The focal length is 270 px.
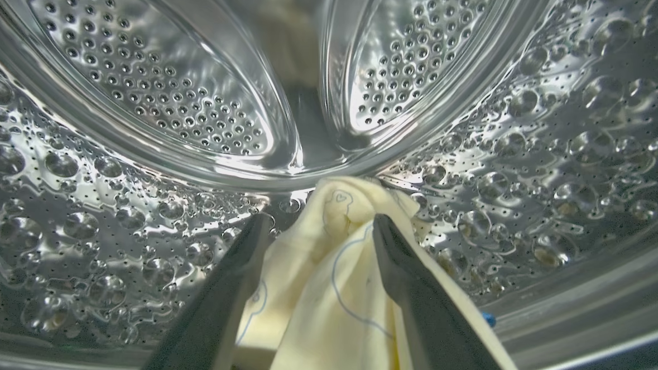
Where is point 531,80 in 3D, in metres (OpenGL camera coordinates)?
(0.192, 0.099, -0.257)

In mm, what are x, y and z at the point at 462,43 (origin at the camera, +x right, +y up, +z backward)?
(145, 153, -293)

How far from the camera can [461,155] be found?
0.984 ft

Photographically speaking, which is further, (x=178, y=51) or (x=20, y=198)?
(x=178, y=51)

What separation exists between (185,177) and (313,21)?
8.94 inches

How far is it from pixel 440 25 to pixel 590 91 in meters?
0.145

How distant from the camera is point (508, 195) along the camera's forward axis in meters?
0.249

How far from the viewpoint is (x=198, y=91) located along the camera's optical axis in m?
0.290

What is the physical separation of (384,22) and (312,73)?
88 mm

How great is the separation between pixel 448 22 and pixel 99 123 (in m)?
0.380

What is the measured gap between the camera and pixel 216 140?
0.336 metres

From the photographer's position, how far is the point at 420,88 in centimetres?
32.5

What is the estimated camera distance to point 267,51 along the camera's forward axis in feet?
0.855

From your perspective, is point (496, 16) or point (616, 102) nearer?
point (616, 102)

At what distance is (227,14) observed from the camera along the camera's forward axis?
0.231 meters

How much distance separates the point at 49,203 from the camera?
0.210 meters

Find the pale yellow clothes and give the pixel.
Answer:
[326, 277]

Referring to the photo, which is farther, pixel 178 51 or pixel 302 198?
pixel 302 198
